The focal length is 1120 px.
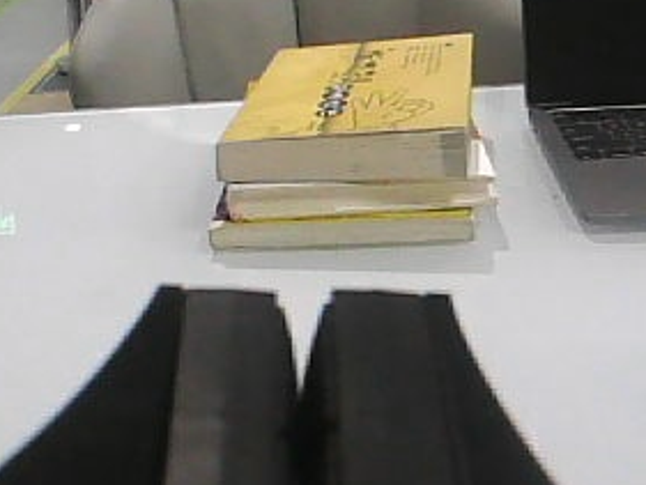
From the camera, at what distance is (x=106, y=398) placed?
0.094 meters

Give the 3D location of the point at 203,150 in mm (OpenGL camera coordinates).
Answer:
(-88, 67, -824)

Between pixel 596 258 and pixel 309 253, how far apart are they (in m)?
0.159

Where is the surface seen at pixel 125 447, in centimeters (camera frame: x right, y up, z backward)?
(-1.5, -1.5, -8.7)

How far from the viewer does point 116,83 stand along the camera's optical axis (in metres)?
1.083

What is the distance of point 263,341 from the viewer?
0.349 feet

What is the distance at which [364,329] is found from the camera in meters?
0.107

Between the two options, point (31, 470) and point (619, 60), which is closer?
point (31, 470)

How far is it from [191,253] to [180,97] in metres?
0.521

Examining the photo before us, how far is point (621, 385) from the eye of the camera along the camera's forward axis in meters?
0.505

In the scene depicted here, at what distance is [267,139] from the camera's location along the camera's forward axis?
0.643 meters

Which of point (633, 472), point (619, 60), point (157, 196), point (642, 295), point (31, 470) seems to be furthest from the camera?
point (619, 60)

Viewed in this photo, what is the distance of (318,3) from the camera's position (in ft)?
3.896

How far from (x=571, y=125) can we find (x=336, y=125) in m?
0.219

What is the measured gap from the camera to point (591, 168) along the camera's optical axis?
717mm

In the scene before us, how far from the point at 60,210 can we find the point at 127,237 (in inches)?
2.92

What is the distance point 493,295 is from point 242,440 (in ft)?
1.659

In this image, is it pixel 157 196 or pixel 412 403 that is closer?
pixel 412 403

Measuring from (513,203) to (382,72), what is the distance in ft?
0.419

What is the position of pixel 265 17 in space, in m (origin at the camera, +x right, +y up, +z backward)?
(-0.061, 0.239, -1.179)

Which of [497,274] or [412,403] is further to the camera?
[497,274]

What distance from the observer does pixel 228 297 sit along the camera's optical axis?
0.372 feet

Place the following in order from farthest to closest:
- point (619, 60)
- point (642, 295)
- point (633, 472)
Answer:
point (619, 60) > point (642, 295) > point (633, 472)
